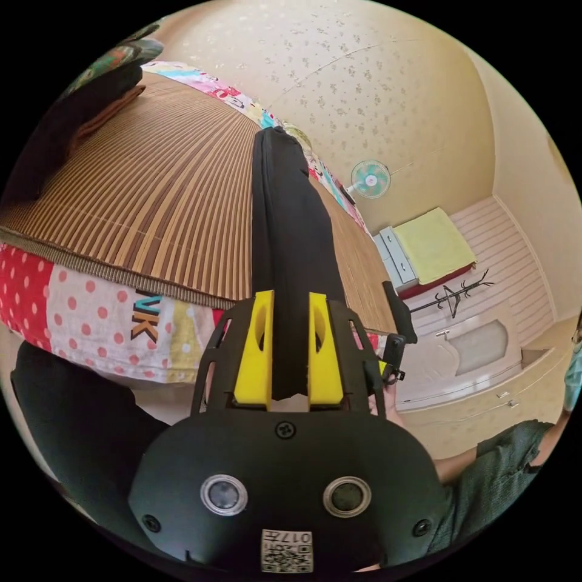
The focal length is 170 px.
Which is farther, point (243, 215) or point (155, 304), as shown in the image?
point (243, 215)

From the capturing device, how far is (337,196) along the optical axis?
1.118 metres

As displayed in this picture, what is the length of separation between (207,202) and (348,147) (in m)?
1.817

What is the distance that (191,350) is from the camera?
5.85 inches

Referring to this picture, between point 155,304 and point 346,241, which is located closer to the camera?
point 155,304

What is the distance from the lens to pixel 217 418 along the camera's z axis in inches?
1.85

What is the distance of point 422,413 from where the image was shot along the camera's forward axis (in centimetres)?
118.0

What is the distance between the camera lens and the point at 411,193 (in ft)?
5.615

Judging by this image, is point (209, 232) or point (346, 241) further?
point (346, 241)

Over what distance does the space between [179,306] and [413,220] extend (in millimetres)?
2995

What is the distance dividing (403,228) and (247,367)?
2930 mm

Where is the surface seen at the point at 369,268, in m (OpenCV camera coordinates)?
(0.428, -0.155, 0.888)

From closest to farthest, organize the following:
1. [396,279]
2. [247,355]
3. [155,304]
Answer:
[247,355], [155,304], [396,279]

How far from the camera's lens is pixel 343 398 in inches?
2.40

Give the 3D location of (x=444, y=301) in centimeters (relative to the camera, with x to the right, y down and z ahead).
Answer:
(219.1, 6.8, 188.1)

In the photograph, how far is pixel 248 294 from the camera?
20.8 centimetres

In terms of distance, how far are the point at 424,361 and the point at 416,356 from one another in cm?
15.5

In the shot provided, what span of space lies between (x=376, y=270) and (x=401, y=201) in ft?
5.605

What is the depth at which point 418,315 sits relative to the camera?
2178 millimetres

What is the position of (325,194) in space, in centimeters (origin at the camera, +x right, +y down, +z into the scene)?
(18.6, -56.5, 84.9)

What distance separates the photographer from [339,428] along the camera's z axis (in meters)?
0.045

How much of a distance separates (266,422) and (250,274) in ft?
0.652

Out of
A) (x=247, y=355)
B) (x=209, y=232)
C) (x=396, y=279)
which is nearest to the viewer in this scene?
(x=247, y=355)
